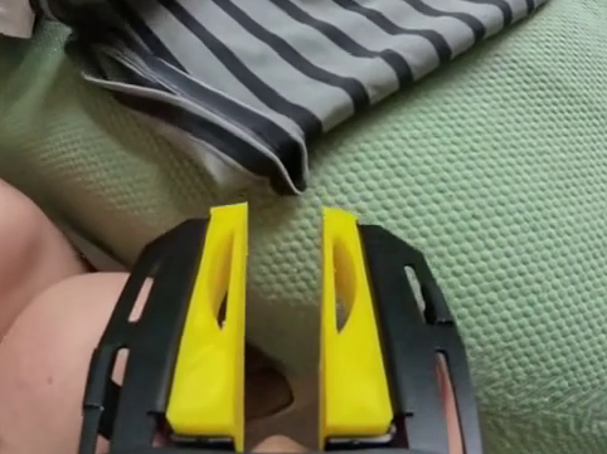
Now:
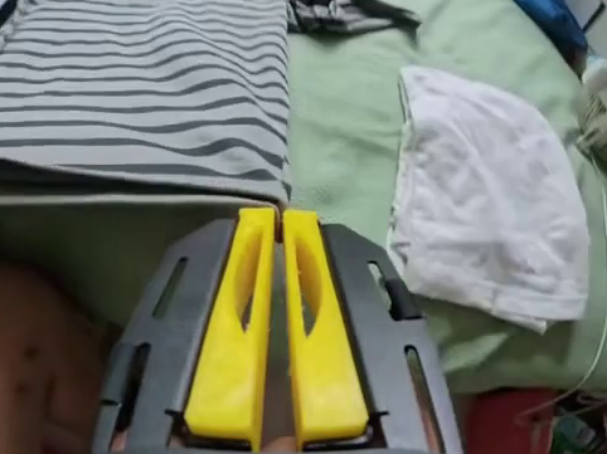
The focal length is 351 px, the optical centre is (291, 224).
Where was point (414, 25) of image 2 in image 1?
out of view
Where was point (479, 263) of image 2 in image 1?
out of view
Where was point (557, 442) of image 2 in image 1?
out of view
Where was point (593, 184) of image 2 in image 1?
out of view
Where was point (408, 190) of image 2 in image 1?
out of view
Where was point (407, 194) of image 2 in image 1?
out of view
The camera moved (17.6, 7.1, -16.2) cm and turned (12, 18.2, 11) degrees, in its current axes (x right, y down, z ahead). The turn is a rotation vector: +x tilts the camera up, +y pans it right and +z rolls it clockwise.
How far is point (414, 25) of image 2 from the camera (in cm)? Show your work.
Match in image 1: out of view, so can't triangulate
Depth by eye ≈ 61.3 cm
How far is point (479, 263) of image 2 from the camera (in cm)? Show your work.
Match in image 1: out of view, so can't triangulate
Depth by eye ≈ 37.9 cm
